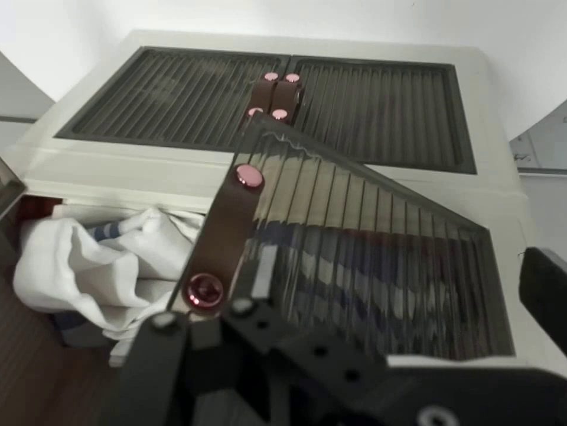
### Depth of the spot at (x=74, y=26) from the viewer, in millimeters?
635 mm

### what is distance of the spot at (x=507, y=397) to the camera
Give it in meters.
0.084 m

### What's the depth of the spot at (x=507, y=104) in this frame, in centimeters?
58.2 cm

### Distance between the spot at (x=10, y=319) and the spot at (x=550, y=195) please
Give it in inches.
33.1 in

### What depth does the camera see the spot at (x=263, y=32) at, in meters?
0.579 m

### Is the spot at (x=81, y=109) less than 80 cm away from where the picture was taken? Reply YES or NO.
YES

